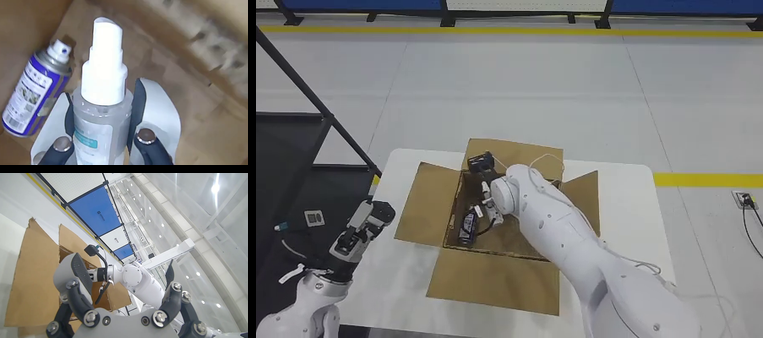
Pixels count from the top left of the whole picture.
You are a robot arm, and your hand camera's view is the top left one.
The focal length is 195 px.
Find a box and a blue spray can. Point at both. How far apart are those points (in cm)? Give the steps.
Box: at (0, 7), depth ≈ 11.8 cm
Blue spray can: at (35, 94), depth ≈ 20.1 cm
Offset in the image plane ≈ 5.8 cm
Depth offset = 20.1 - 11.8 = 8.3 cm
Distance = √(offset in the image plane² + depth offset²) = √(5.8² + 8.3²) = 10.1 cm
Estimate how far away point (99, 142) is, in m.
0.115
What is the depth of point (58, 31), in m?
0.221
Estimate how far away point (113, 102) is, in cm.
10.8
